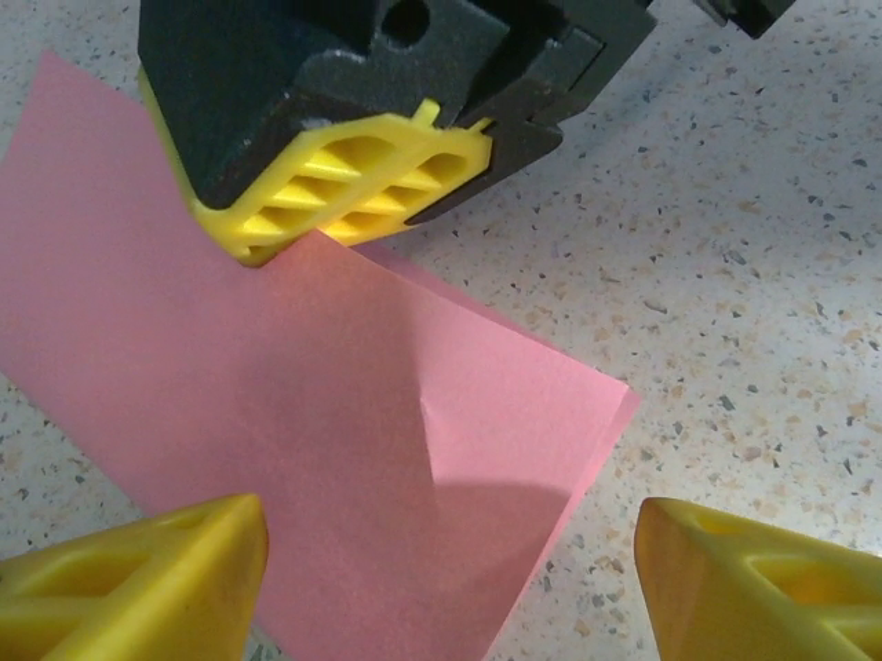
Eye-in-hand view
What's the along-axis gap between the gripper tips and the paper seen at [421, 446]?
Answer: 1.2 cm
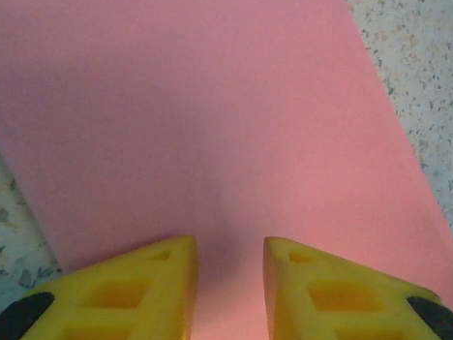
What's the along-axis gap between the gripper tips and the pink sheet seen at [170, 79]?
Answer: 1.6 cm
